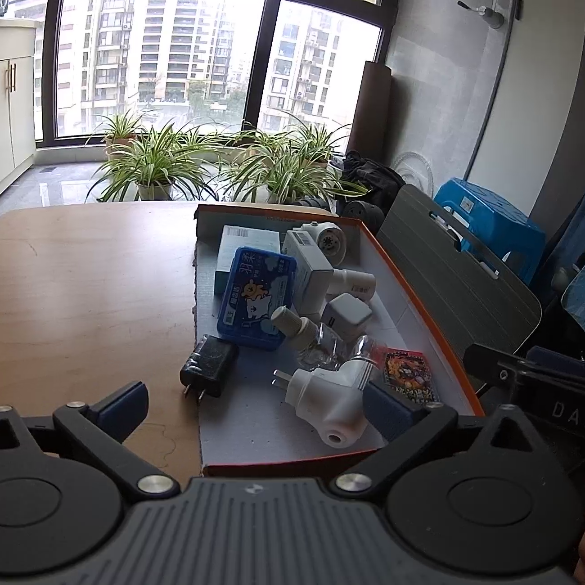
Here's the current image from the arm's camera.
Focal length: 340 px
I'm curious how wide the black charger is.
About 3.4 centimetres
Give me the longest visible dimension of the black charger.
About 4.8 centimetres
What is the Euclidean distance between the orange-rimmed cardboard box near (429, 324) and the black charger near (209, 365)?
About 21.9 centimetres
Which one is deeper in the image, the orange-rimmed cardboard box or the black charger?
The orange-rimmed cardboard box
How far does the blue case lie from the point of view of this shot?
About 29.2 centimetres
